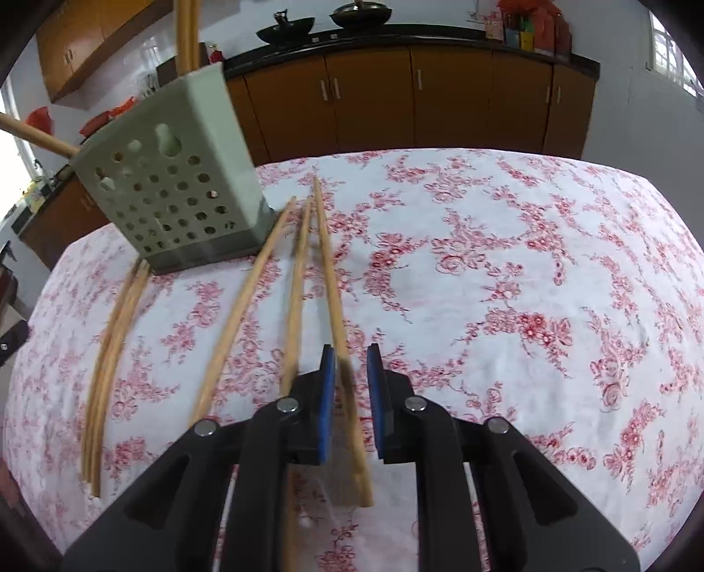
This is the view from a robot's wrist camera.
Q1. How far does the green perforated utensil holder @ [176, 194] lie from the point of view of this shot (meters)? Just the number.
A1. 0.147

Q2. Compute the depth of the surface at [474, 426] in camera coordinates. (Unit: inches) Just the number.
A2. 2.8

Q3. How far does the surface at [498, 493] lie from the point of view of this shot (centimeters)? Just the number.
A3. 4.4

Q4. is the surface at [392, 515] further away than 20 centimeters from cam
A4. No

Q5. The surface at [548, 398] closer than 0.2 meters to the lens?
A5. Yes

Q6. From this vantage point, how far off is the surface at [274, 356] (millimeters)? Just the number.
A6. 144

